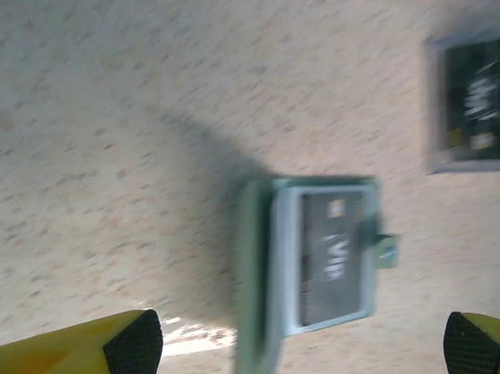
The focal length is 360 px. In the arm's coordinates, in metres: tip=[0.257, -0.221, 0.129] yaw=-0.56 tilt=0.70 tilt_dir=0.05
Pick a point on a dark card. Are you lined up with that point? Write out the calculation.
Dark card: pixel (329, 253)
Going straight down, the gripper lands at: (175, 243)
Offset right in the picture ≈ 0.095 m
Offset up in the picture ≈ -0.016 m
Picture right, in the arm's axes = (cos(yaw), sin(yaw)) = (cos(-0.56), sin(-0.56)) = (0.847, -0.531)
Picture up, in the arm's axes = (-sin(yaw), cos(yaw)) = (0.531, 0.847)
Move = offset right × picture right + offset up × picture up = 0.095 × (0.847, -0.531) + (-0.016) × (0.531, 0.847) = (0.072, -0.064) m
Target = tip + move = (0.257, -0.221) + (0.072, -0.064) = (0.329, -0.285) m
Distance to move = √(0.072² + (-0.064)²) = 0.096 m
Lined up (within 0.02 m)? 0.096 ≥ 0.02, so no
